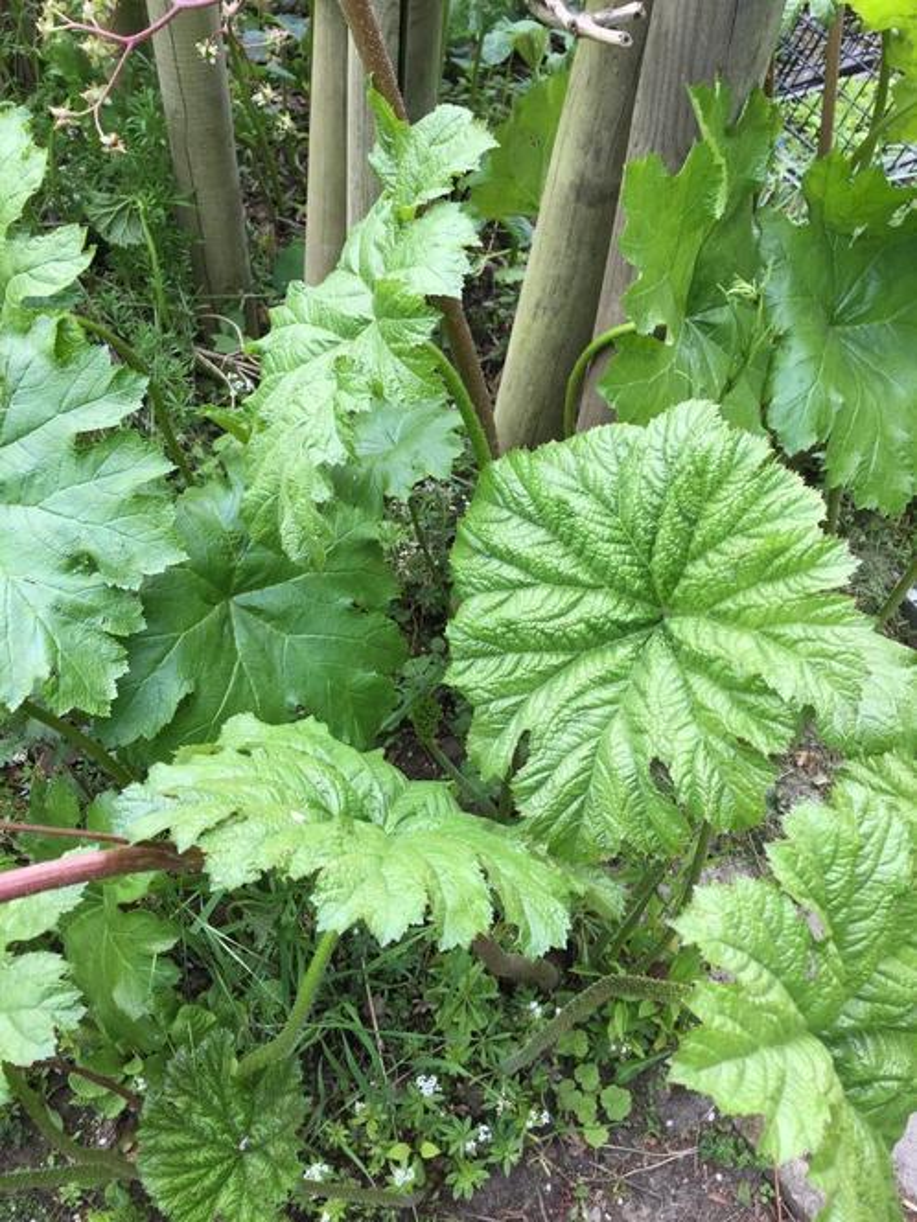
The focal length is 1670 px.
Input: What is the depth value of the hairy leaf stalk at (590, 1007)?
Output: 128.1 cm
